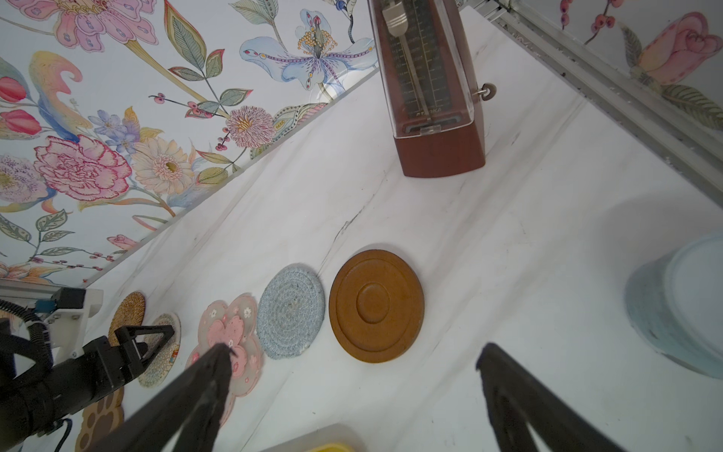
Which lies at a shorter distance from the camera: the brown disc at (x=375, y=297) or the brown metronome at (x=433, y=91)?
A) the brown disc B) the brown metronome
B
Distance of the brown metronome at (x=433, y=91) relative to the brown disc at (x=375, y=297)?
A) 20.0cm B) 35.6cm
A
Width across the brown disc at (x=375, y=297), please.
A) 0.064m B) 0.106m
B
